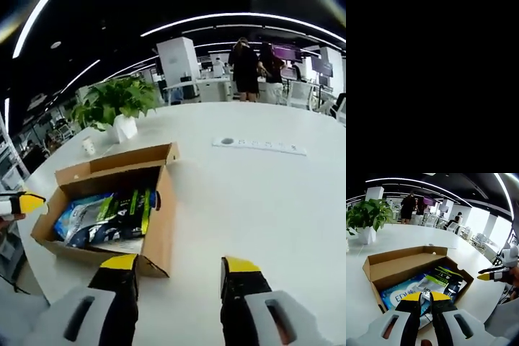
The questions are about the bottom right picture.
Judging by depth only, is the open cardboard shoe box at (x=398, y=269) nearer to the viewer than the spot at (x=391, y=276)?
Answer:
No
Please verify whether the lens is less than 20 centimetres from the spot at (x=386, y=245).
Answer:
No
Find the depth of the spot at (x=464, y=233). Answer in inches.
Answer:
Roughly 174 inches from the viewpoint.
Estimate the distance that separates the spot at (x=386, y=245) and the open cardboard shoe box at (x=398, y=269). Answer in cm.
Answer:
roughly 30 centimetres
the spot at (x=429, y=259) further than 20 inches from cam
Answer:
No
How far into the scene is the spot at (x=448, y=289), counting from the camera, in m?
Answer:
Roughly 0.21 metres.
